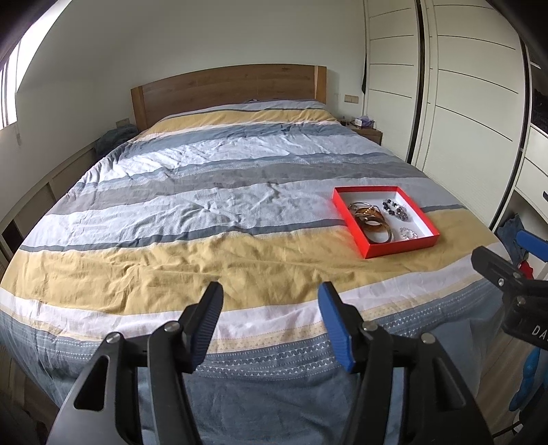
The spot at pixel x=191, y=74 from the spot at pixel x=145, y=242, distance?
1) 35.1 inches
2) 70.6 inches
2
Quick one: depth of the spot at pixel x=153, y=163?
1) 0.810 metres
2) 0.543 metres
1
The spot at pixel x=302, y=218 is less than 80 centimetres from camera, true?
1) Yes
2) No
1
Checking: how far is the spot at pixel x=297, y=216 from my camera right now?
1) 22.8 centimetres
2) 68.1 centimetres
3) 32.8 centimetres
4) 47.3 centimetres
4
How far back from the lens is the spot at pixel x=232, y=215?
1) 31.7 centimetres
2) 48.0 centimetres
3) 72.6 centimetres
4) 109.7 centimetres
2
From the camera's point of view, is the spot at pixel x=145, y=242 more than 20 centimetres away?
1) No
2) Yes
2
